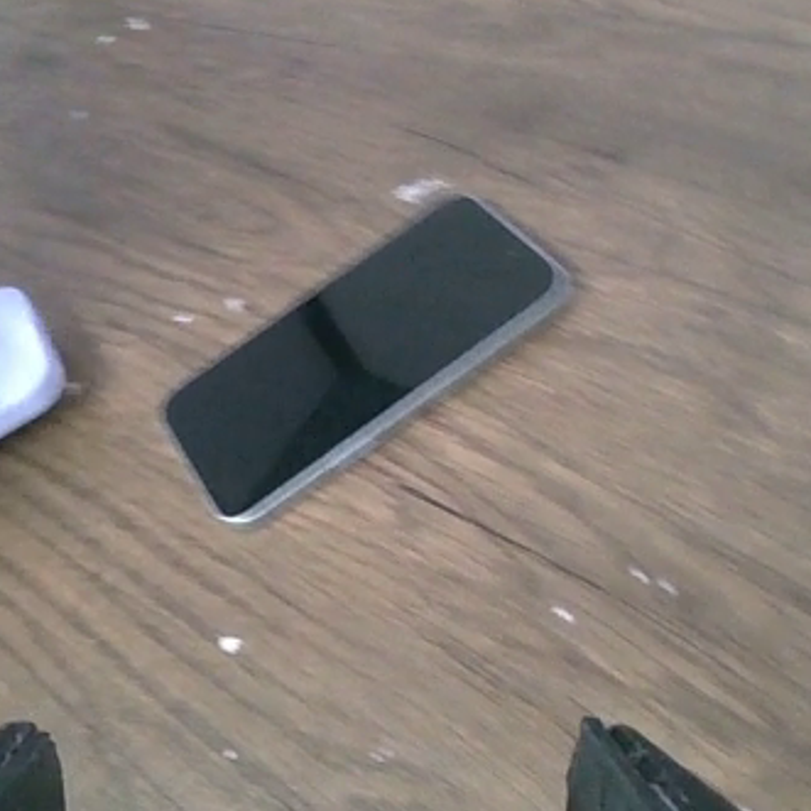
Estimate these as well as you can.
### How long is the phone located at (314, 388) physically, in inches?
I'd guess 5.8 inches.

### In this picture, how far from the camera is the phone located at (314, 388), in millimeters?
I'd estimate 344 millimeters.

